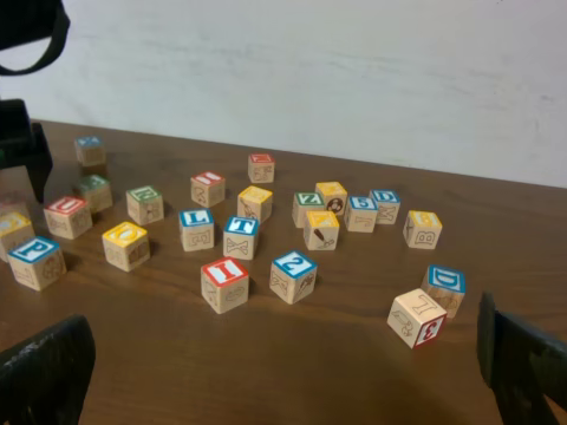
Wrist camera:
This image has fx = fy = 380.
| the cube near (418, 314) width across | 4.5 cm |
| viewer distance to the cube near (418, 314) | 29.7 cm |
